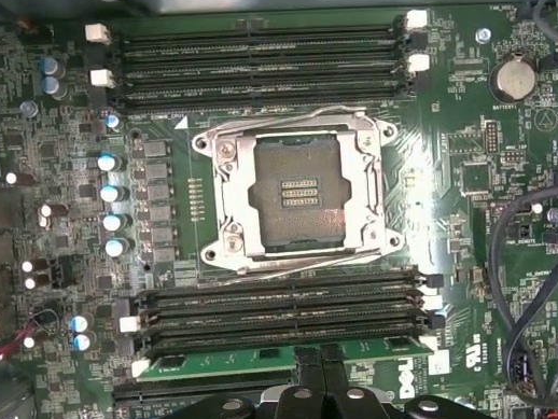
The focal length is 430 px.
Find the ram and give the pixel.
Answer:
(251, 359)

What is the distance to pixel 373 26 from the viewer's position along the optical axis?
21.4 cm

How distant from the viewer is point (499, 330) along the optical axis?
220 millimetres

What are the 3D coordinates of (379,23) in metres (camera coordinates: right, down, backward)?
(0.051, -0.094, -0.215)

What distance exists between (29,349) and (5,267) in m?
0.044

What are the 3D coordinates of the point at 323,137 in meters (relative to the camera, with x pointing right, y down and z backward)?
(0.023, -0.036, -0.216)

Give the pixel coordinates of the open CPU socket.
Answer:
[301,191]

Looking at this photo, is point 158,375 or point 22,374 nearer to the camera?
point 158,375

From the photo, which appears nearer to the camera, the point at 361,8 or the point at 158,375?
the point at 158,375

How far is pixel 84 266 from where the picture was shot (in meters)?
0.220

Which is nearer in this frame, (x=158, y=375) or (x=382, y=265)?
(x=158, y=375)

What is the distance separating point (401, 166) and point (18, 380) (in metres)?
0.226

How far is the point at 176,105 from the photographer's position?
21.5cm

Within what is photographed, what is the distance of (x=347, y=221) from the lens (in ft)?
0.703

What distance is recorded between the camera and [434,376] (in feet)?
0.725

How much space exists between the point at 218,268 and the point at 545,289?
0.173 metres

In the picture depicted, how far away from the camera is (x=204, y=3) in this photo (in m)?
0.216

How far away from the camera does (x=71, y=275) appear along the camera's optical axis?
0.219m

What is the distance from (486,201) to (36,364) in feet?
0.822
